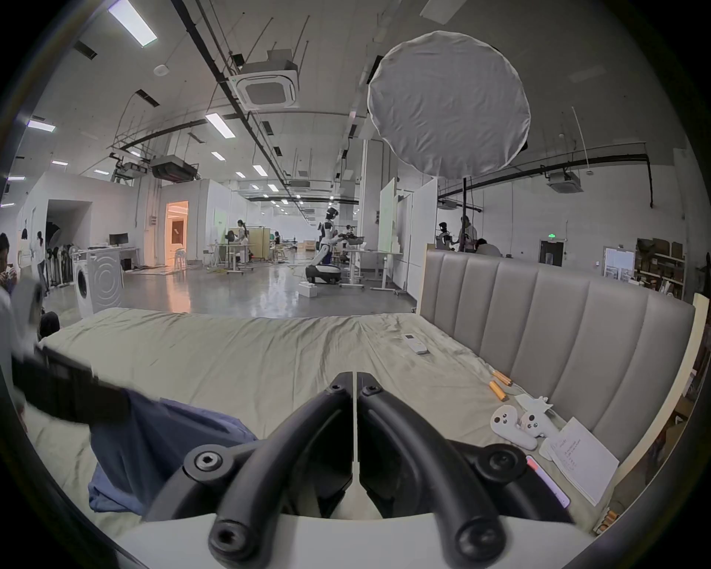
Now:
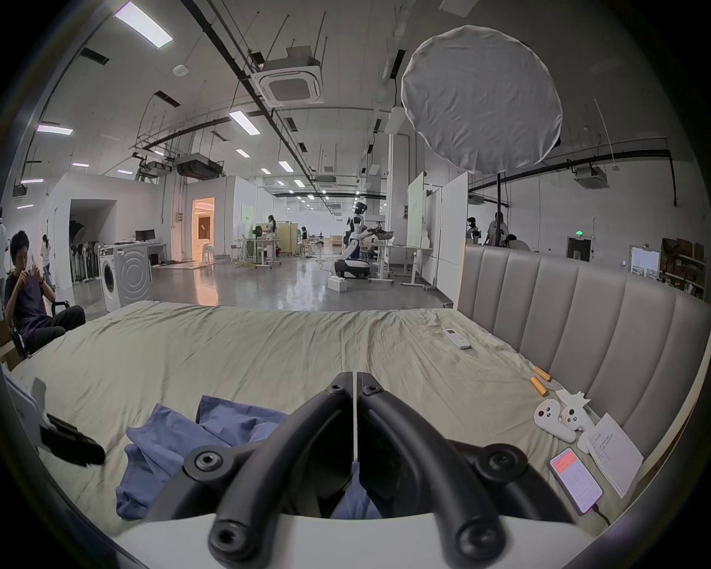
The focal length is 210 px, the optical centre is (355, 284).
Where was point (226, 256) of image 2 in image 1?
[198, 262]
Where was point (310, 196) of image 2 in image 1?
[284, 200]
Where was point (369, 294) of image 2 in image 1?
[339, 299]
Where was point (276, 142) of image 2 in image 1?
[251, 146]
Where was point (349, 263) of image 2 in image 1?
[319, 268]
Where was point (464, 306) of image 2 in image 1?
[425, 311]
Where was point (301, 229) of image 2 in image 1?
[274, 234]
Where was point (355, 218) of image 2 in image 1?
[326, 223]
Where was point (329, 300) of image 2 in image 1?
[300, 306]
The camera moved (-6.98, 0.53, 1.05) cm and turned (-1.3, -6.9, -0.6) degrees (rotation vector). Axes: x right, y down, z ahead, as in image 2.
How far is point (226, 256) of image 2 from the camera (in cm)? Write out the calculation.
In image 1: (198, 262)
Lens distortion: too large to triangulate
Estimated depth ≈ 616.6 cm
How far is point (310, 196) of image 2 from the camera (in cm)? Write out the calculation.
In image 1: (284, 200)
Lens distortion: too large to triangulate
Estimated depth ≈ 696.1 cm
